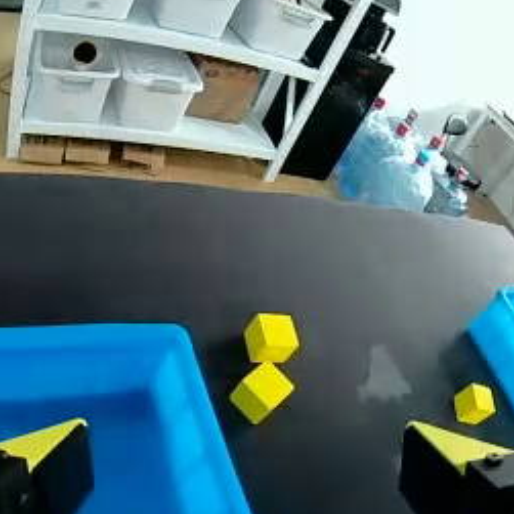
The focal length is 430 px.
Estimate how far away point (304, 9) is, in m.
1.312
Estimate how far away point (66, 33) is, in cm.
117.7
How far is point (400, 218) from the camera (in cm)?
62.2
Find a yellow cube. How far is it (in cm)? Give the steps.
Pixel: (263, 386)
Opposite edges: (241, 411), (282, 371)
Apparent span = √((282 − 241)² + (411 − 371)²) = 57 px
Actual span ≈ 4.2 cm
Depth = focal length × actual span / apparent span = 430 × 4.2 / 57 = 31.7 cm
